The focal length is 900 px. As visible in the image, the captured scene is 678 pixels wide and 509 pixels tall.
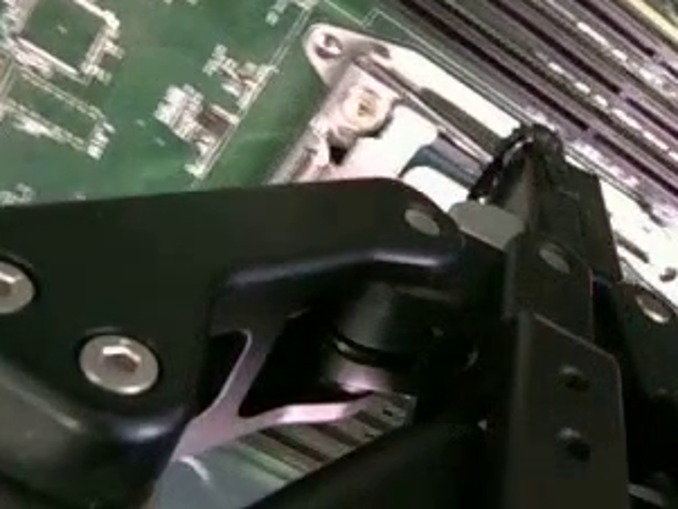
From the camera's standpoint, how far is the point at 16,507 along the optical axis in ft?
0.249

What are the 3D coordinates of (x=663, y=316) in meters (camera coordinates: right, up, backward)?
(0.046, -0.009, -0.122)

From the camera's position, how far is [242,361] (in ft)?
0.331

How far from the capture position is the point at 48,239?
0.089m

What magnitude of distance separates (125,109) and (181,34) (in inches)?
0.89

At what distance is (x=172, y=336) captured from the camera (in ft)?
0.274

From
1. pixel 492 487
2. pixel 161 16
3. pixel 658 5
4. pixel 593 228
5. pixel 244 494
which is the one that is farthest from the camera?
pixel 244 494

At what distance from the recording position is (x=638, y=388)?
0.341 ft

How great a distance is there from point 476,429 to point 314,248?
28 millimetres

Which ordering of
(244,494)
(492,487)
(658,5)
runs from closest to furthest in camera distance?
(492,487) < (658,5) < (244,494)

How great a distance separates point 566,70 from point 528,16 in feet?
0.047

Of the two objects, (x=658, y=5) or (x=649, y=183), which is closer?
(x=658, y=5)

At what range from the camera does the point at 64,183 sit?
215mm

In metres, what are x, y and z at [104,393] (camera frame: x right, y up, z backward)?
(-0.018, -0.011, -0.075)

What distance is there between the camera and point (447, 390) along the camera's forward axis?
0.107m

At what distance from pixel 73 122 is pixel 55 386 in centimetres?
14.2

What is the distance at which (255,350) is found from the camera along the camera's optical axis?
0.334ft

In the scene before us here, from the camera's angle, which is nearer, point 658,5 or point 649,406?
point 649,406

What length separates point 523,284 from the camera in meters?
0.110

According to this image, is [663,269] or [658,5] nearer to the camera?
[658,5]

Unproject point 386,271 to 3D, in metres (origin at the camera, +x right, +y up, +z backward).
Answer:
(0.006, -0.002, -0.108)

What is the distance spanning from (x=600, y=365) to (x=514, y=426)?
20 mm

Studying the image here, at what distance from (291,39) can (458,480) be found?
0.405 feet
